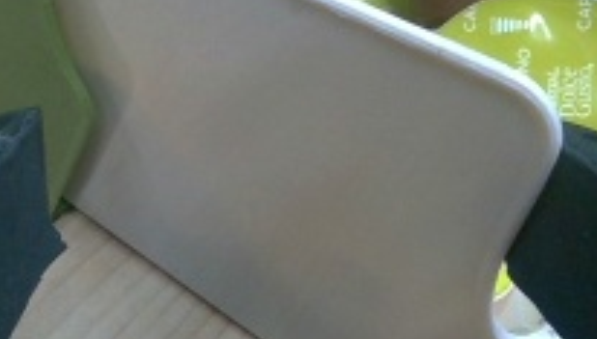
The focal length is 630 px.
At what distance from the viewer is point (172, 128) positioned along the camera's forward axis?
0.389ft

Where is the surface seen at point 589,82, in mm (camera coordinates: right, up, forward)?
(55, 17, 127)

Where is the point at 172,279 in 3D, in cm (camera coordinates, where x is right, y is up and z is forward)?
(-3.7, -3.2, 18.3)

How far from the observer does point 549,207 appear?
0.276 feet

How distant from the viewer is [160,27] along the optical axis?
0.095 m

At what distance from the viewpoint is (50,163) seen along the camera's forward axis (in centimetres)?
15.5

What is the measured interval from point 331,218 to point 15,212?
4.8cm

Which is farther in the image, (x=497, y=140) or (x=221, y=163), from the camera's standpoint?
(x=221, y=163)

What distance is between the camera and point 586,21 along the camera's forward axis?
0.439 ft

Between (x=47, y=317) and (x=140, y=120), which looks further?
(x=47, y=317)

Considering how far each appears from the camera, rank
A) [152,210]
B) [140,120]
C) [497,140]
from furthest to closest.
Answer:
[152,210] → [140,120] → [497,140]

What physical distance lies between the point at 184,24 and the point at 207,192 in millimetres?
46

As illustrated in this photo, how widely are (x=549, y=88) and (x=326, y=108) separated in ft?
0.219

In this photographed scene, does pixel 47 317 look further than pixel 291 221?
Yes

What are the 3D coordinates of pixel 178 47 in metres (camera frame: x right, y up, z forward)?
(-0.019, 0.019, 0.096)

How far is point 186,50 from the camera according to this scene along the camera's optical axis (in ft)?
0.312

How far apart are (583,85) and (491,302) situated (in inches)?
2.15

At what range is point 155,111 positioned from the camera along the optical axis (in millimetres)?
118

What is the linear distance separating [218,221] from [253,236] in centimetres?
1.1

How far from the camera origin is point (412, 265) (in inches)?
3.90

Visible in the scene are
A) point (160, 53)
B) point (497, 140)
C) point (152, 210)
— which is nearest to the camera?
point (497, 140)

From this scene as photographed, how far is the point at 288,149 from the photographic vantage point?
0.097 m

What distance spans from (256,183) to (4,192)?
0.143 ft
